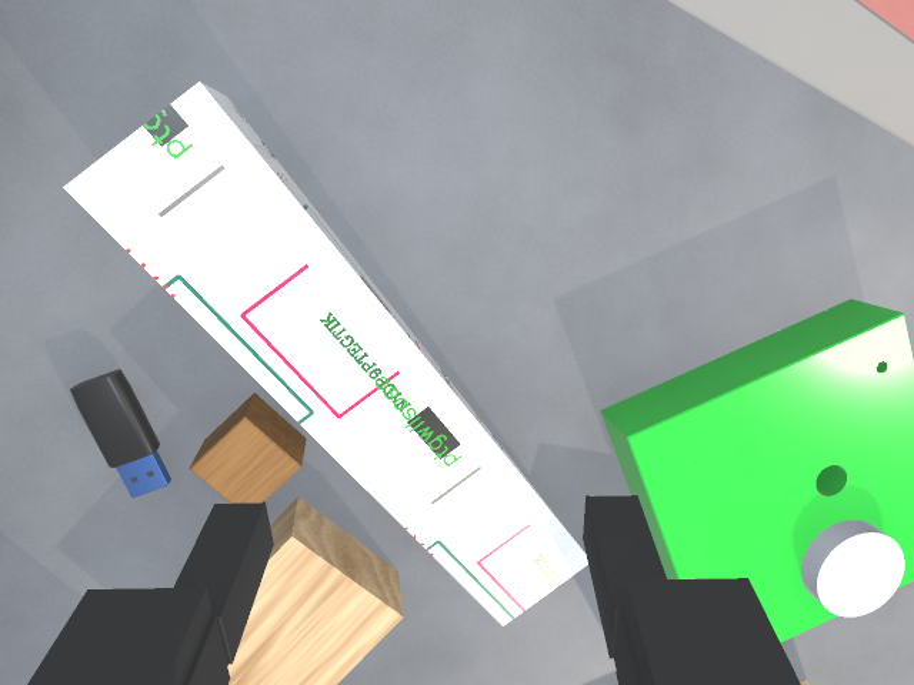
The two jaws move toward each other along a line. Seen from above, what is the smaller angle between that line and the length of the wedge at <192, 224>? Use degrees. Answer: 56 deg
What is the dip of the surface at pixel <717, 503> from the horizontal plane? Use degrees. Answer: 0 deg
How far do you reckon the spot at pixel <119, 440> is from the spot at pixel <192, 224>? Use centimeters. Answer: 8 cm
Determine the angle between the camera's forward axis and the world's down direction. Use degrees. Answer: 17 deg
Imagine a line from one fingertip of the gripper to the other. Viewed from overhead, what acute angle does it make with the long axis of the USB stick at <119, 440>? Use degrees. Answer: 73 deg
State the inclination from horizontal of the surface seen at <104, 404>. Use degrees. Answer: 0 deg
